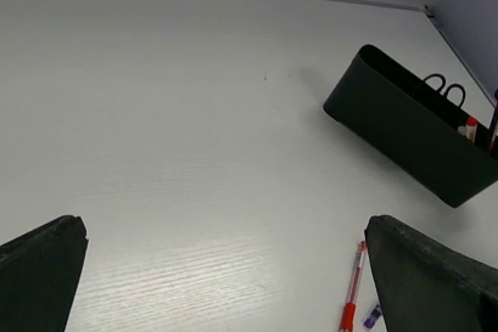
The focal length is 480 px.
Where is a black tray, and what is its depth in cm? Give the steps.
Location: (379, 99)
Edges: (344, 74), (491, 184)
Size in the image = √((491 - 344)² + (184 - 74)²) = 184 px
True size ≈ 22.8 cm
Distance = focal length · true size / size in the image = 480 · 22.8 / 184 = 59.5 cm
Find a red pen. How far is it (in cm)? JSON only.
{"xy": [346, 324], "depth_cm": 47.1}
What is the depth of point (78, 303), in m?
0.395
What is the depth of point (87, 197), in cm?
45.3
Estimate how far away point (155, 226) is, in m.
0.462
